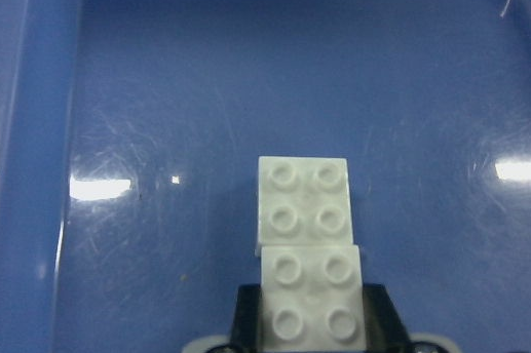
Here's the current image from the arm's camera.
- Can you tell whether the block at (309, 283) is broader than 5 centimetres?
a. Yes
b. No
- b
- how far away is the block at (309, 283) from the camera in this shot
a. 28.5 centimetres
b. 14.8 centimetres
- b
